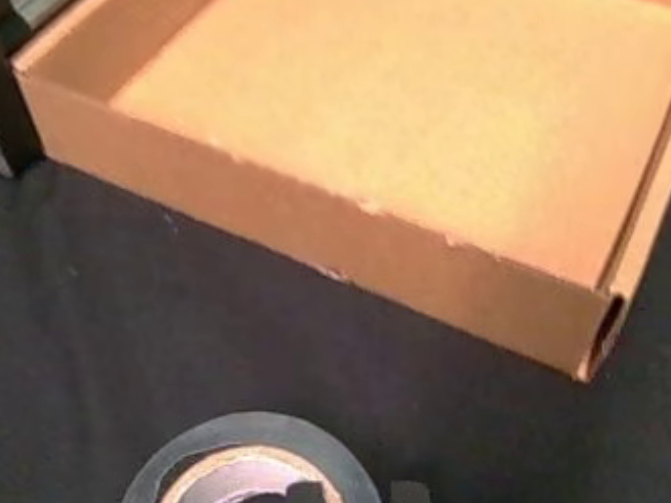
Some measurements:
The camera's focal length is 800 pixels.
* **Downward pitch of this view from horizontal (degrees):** 50
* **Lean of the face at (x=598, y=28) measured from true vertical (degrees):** 90
